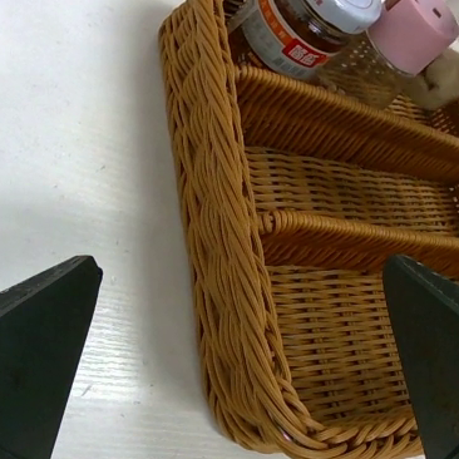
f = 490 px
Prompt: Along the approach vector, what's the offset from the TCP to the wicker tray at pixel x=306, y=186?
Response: The wicker tray at pixel x=306, y=186: 5.5 in.

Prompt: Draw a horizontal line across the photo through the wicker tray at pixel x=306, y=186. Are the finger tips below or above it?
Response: The finger tips appear below the wicker tray at pixel x=306, y=186 in the photo.

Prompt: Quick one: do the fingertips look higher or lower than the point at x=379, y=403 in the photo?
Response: The fingertips are higher in the photo.

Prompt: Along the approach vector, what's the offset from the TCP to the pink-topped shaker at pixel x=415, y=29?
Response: The pink-topped shaker at pixel x=415, y=29: 6.9 in.

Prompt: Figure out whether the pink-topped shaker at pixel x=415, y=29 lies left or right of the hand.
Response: Confirmed: right.

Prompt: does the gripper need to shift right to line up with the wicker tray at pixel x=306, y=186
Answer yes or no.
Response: Yes

